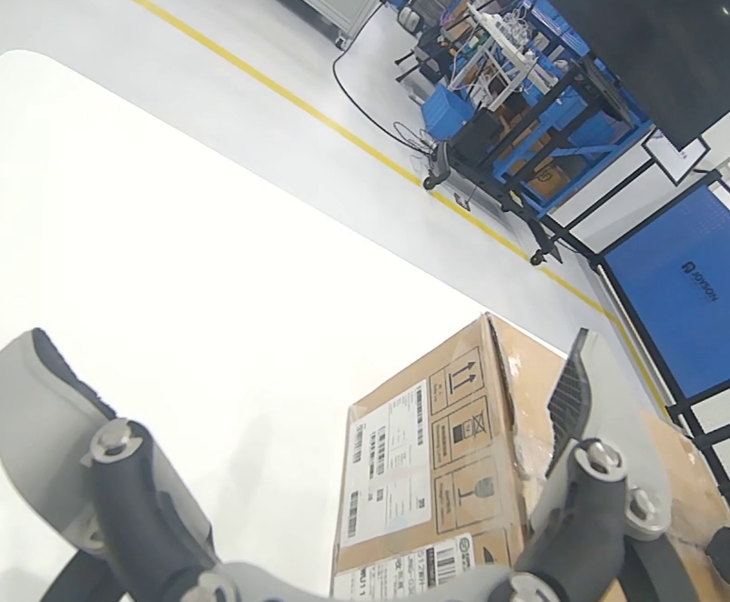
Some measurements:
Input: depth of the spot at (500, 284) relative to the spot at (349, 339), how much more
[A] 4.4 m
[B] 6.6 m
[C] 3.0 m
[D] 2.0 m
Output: [D]
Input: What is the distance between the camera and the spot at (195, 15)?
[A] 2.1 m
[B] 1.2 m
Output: [A]
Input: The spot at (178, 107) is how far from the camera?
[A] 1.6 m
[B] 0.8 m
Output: [A]
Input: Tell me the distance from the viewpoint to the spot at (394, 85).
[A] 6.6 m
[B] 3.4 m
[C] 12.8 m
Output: [B]
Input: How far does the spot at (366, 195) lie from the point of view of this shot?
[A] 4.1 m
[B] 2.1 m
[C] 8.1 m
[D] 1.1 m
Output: [B]
